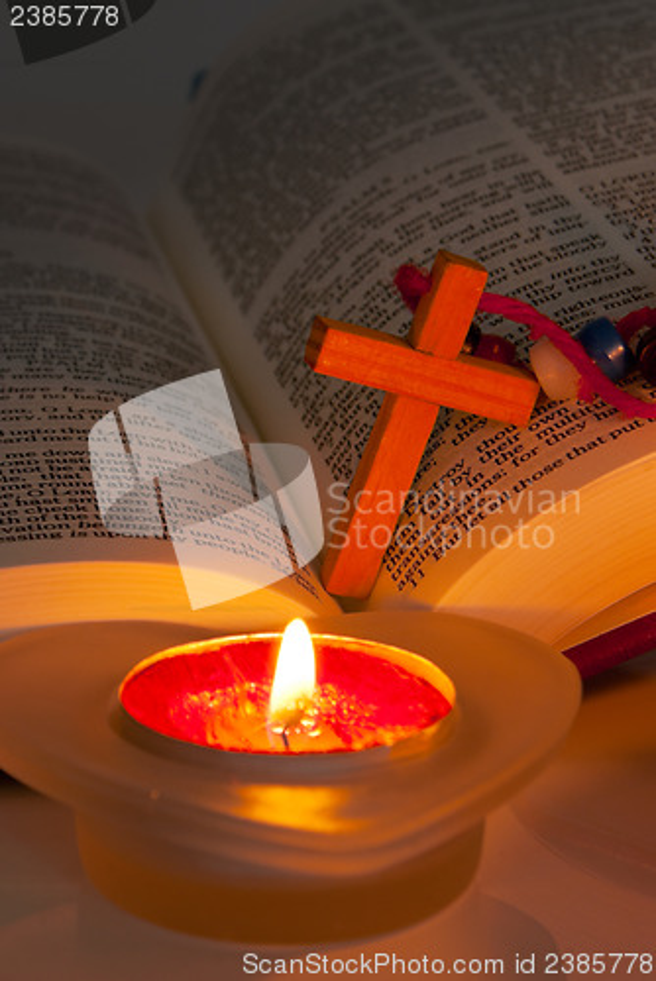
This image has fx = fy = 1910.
[request] How wide is the cross vertical beam at [401, 432], so I know how far to open the claw?
[reply] 0.3 inches.
[request] How wide is the wooden cross at [407, 409], so I know how far to open the claw?
A: 0.6 inches B: 1.2 inches
[reply] B
[request] Give the true size of the burning candle at [285, 695] along its longest axis.
A: 1.5 inches B: 0.7 inches C: 1.0 inches
[reply] A
[request] distance from camera to the blue bead at [605, 348]?
A: 10.2 inches B: 19.1 inches
[reply] A
